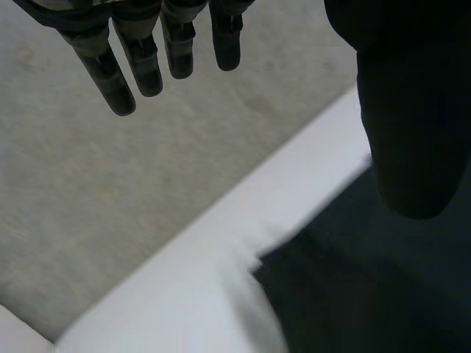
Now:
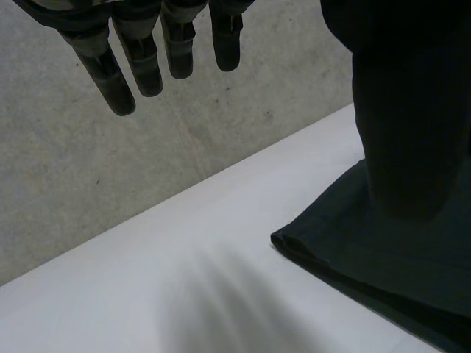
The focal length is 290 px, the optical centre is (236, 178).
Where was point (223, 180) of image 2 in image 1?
[297, 149]
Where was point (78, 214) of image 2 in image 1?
[155, 216]
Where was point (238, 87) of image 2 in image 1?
[289, 42]
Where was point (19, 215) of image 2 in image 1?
[101, 228]
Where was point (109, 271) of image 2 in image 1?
[205, 269]
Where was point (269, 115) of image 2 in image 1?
[330, 65]
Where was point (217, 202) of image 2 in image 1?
[302, 173]
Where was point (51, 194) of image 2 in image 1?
[125, 201]
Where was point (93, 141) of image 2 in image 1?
[152, 138]
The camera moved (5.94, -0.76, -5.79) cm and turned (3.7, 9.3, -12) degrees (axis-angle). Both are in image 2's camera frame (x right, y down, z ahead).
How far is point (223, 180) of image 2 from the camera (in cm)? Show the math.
Same point in image 1: (297, 149)
Lens distortion: small
Corrected for the turn = (297, 149) rotated by (-3.7, -9.3, 12) degrees = (252, 176)
Parallax in x = 252 - 223 = 29 px
Pixels from centre = 252 - 236 = 16 px
Depth = (focal length * move right - pixels from centre * move ahead) / parallax = (290 * 5.94 - 16 * (-5.79)) / 29 = (1722.6 - (-92.64)) / 29 = 1815.24 / 29 = 62.6 cm
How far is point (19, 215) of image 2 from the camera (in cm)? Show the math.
Same point in image 1: (101, 228)
Lens distortion: small
Corrected for the turn = (101, 228) rotated by (-3.7, -9.3, 12) degrees = (26, 216)
Parallax in x = 26 - 19 = 7 px, too small to triangulate
Depth by eye: about 54.4 cm
